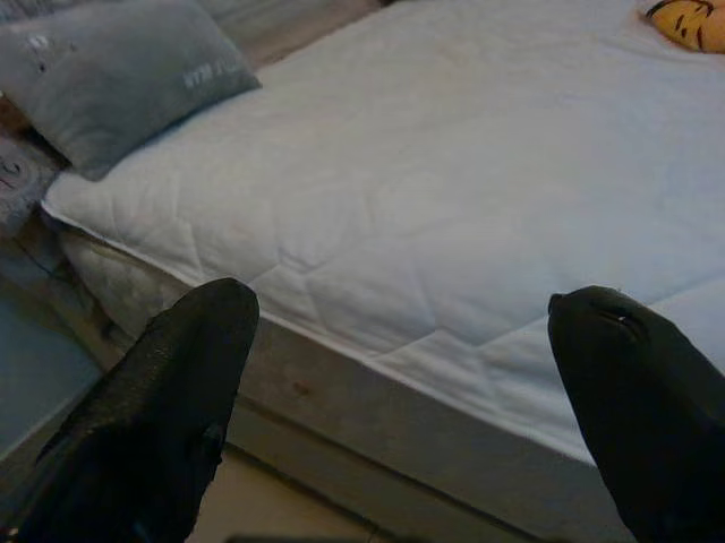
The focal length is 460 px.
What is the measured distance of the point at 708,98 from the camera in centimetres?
51.3

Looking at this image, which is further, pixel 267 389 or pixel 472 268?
pixel 267 389

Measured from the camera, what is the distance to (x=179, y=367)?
66mm

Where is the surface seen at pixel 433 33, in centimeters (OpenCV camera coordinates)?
(14.3, -51.3, 98.7)

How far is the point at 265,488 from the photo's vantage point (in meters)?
0.880

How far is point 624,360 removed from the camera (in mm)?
73

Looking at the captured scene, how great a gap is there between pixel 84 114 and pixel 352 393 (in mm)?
587

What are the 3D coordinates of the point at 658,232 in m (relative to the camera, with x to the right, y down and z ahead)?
(0.233, -0.032, 0.369)

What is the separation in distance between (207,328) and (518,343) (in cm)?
32.8

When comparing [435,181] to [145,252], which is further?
[145,252]

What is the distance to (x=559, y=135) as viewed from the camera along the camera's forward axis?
51.8cm

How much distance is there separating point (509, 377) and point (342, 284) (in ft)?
0.566

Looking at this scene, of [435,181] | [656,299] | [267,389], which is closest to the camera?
[656,299]

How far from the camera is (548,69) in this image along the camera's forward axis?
68.8 cm

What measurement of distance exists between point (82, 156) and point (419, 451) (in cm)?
64.6

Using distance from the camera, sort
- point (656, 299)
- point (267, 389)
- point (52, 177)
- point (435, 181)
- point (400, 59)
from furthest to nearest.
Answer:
point (400, 59), point (52, 177), point (267, 389), point (435, 181), point (656, 299)

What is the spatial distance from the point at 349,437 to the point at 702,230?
16.95 inches

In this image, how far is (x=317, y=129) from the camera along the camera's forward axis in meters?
0.673

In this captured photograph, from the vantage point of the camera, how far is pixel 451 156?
53.0 cm

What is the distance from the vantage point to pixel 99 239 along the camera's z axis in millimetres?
690

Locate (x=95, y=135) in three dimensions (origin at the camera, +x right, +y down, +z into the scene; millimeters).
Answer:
(-415, -211, 705)

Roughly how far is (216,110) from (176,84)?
0.081 meters
